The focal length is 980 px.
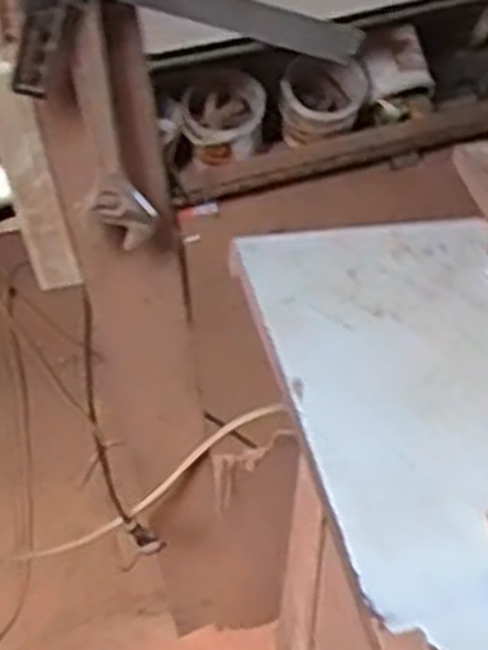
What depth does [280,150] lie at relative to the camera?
7.351ft

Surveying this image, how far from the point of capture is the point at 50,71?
721 millimetres

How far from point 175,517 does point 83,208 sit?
0.565 m

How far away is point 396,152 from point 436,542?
1740 mm

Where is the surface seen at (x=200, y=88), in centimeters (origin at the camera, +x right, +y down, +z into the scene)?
(-9.6, -51.9, 222.1)

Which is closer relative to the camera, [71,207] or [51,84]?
[51,84]

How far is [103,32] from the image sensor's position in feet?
2.331

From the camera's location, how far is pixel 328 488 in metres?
0.701

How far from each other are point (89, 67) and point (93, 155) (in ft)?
0.258

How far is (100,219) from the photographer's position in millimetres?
835

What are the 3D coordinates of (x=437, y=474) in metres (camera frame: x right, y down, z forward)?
(0.145, 0.112, 0.726)

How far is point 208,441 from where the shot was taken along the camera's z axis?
1.136 metres

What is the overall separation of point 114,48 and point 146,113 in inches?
2.95

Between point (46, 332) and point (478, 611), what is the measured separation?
21.59 inches

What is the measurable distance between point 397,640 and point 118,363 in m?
0.532

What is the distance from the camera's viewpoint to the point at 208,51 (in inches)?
69.15

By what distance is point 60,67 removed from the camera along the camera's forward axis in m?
0.722

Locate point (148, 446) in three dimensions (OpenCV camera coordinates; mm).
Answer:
(-122, 157, 1243)

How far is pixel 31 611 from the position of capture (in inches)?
62.20
